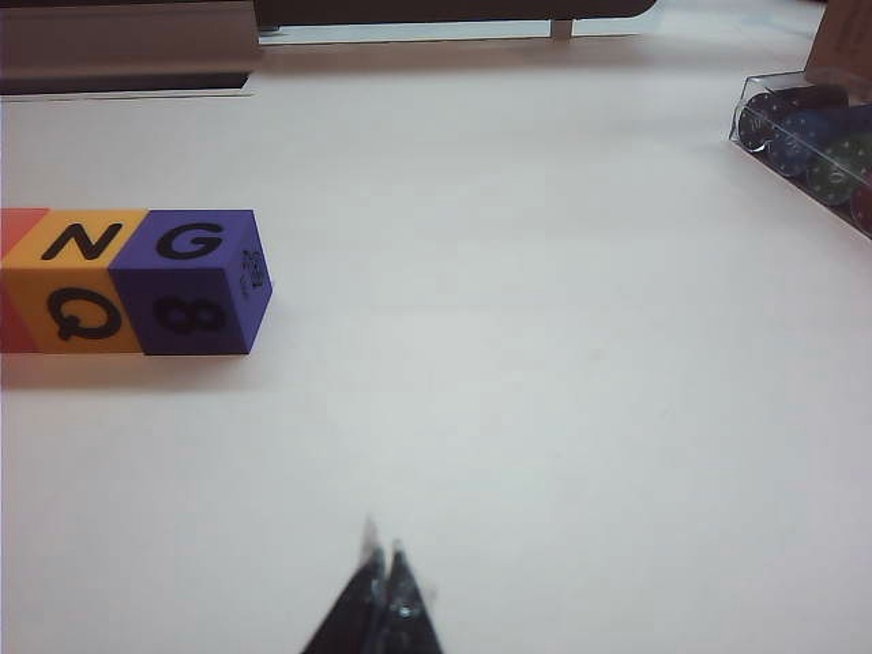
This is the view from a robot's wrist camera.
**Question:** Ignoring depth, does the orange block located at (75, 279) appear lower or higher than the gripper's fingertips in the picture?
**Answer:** Higher.

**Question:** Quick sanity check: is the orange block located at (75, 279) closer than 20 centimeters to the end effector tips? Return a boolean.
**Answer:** False

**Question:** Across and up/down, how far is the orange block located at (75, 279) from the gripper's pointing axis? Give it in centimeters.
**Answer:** Left 15.6 centimeters, down 4.4 centimeters.

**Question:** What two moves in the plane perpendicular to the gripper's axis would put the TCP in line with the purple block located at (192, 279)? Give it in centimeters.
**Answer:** Left 10.4 centimeters, down 4.3 centimeters.

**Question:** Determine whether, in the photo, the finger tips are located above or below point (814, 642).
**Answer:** Above.

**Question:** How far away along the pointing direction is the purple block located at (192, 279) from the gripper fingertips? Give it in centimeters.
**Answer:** 17.7 centimeters.

